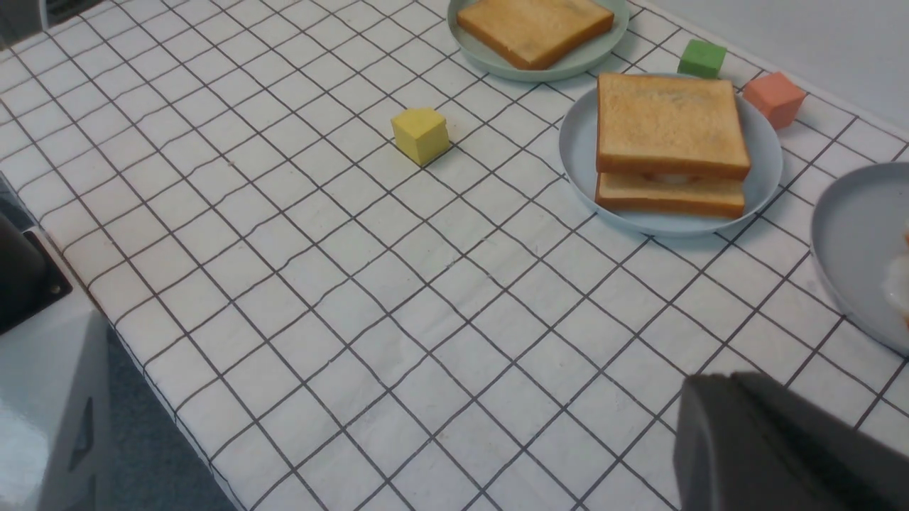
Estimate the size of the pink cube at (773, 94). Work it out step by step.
Real size: about 4.7 cm
Endpoints: (757, 78), (795, 116)
Size in the image = sqrt((795 - 757)^2 + (116 - 78)^2) = 54 px
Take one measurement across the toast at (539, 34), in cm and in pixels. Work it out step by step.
Real size: about 13.4 cm
Endpoints: (470, 34), (601, 34)
Size in the image = 601 - 470 = 131 px
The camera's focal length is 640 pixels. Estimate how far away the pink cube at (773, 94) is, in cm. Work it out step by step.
Distance = focal length * real size / size in the image = 640 * 4.7 / 54 = 55.7 cm
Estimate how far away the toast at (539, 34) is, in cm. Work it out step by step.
Distance = focal length * real size / size in the image = 640 * 13.4 / 131 = 65.5 cm
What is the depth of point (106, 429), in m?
0.554
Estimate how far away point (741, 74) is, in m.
0.634
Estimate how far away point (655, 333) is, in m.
0.479
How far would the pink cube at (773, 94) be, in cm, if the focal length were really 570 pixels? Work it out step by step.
Distance = focal length * real size / size in the image = 570 * 4.7 / 54 = 49.6 cm
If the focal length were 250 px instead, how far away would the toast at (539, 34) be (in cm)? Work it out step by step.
Distance = focal length * real size / size in the image = 250 * 13.4 / 131 = 25.6 cm
